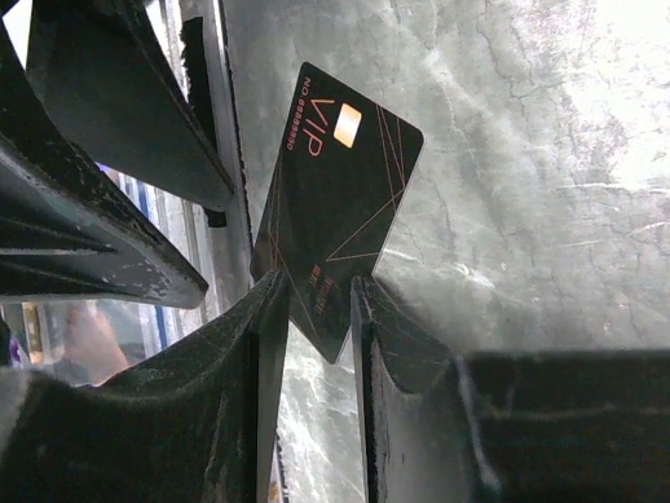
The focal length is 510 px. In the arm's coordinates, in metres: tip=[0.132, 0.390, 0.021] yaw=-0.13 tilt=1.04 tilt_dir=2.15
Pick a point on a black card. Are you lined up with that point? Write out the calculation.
Black card: at (336, 195)
Where the gripper would land if lowered straight down: (354, 269)
Offset right in the picture ≈ -0.008 m
Offset up in the picture ≈ 0.022 m
Picture right, in the arm's axes = (cos(yaw), sin(yaw)) = (cos(-0.13), sin(-0.13)) = (0.992, -0.130)
Picture up, in the arm's axes = (-sin(yaw), cos(yaw)) = (0.130, 0.992)
Move = offset right × picture right + offset up × picture up = -0.008 × (0.992, -0.130) + 0.022 × (0.130, 0.992) = (-0.005, 0.023) m
New position = tip + move = (0.132, 0.390) + (-0.005, 0.023) = (0.127, 0.413) m
Length of the move = √((-0.005)² + 0.023²) = 0.024 m
Lined up (within 0.02 m)? 0.024 ≥ 0.02, so no
